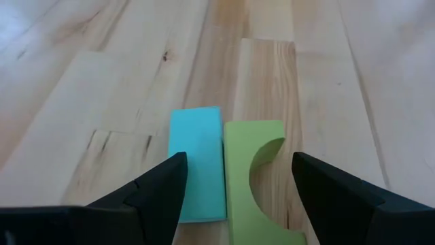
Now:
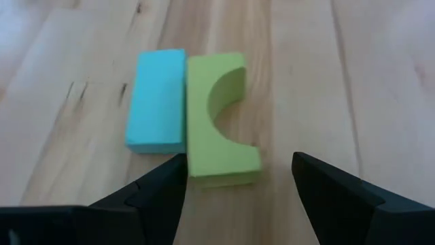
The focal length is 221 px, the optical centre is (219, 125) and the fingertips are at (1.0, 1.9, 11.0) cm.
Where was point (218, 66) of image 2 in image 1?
[259, 134]
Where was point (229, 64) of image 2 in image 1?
[270, 133]
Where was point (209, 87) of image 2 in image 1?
[250, 157]
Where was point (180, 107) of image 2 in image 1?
[221, 176]
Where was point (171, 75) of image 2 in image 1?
[207, 135]
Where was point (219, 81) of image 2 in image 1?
[260, 150]
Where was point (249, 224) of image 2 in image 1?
out of view
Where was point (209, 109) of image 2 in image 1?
[248, 179]
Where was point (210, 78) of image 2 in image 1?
[251, 147]
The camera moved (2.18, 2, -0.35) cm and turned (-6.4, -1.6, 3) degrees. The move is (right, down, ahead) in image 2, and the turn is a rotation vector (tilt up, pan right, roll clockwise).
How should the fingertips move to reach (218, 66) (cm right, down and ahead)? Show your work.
In image 1: (259, 134)
Lens distortion: small
Without the rotation = (259, 134) rotated by (6.4, 1.6, -3) degrees = (265, 107)
Disparity in x = 265 − 218 = 47 px
Pixels from centre = 265 − 219 = 46 px
Depth = (focal length × move right − pixels from centre × move ahead) ÷ disparity = (221 × 2.18 − 46 × (-0.35)) ÷ 47 = (481.78 − (-16.1)) ÷ 47 = 497.88 ÷ 47 = 10.6 cm
Right of the camera = (x − centre x) × depth ÷ focal length = (218 − 219) × 10.6 ÷ 221 = 0.0 cm
Down from the camera = (y − centre y) × depth ÷ focal length = (66 − 125) × 10.6 ÷ 221 = -2.8 cm
Offset = (right, down, depth) − fingertips = (0.0, -2.8, 10.6) − (1.0, 1.9, 11.0) = (-1.0, -4.7, -0.4) cm
Between the fingers? no
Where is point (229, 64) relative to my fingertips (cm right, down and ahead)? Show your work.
In image 1: (270, 133)
Lens distortion: small
Without the rotation = (270, 133) rotated by (6.4, 1.6, -3) degrees = (276, 105)
Disparity in x = 276 − 229 = 47 px
Pixels from centre = 276 − 219 = 57 px
Depth = (focal length × move right − pixels from centre × move ahead) ÷ disparity = (221 × 2.18 − 57 × (-0.35)) ÷ 47 = (481.78 − (-19.95)) ÷ 47 = 501.73 ÷ 47 = 10.7 cm
Right of the camera = (x − centre x) × depth ÷ focal length = (229 − 219) × 10.7 ÷ 221 = 0.5 cm
Down from the camera = (y − centre y) × depth ÷ focal length = (64 − 125) × 10.7 ÷ 221 = -3.0 cm
Offset = (right, down, depth) − fingertips = (0.5, -3.0, 10.7) − (1.0, 1.9, 11.0) = (-0.5, -4.9, -0.3) cm
Between the fingers? no
